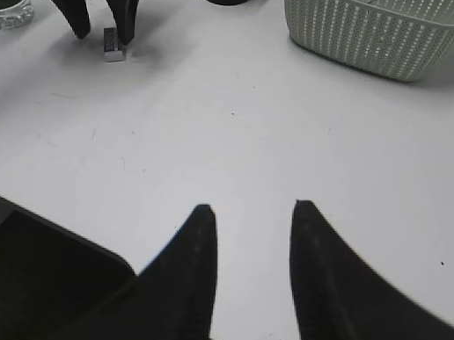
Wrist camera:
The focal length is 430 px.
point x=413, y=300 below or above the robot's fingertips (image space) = below
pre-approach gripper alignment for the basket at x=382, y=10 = right: 12.7 cm, up: 2.1 cm
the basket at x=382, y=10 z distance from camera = 41.8 cm
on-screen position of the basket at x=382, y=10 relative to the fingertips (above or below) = above
